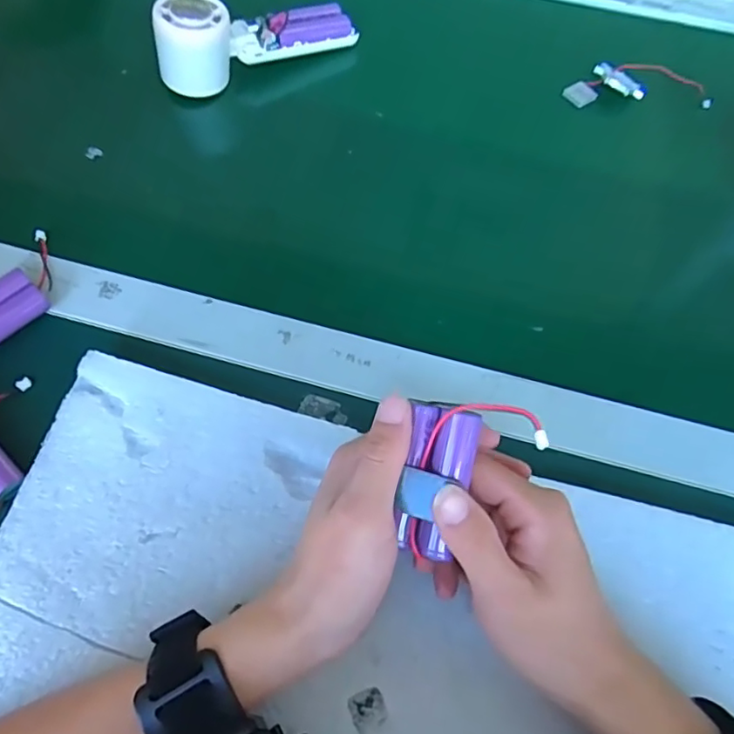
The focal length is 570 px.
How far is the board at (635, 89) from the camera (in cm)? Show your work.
Edge pixels: (561, 92), (707, 93)
Real size ≈ 12.2 cm
Apparent size = √((707 - 561)² + (93 - 92)²) = 146 px
Depth = focal length · real size / apparent size = 570 · 12.2 / 146 = 47.6 cm
